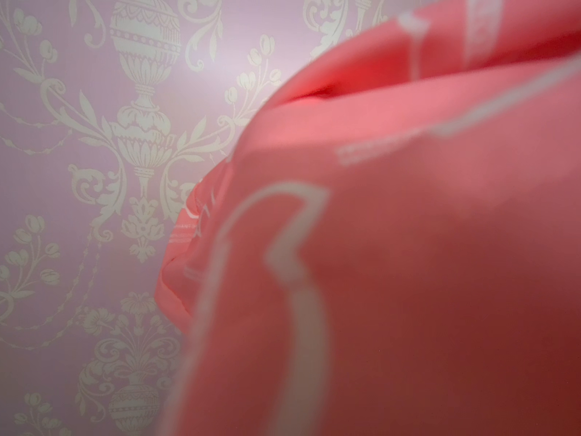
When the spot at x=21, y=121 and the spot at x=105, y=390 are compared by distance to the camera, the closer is the spot at x=21, y=121.
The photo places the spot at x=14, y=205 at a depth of 0.33 meters.
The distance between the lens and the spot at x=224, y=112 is 0.35 meters.
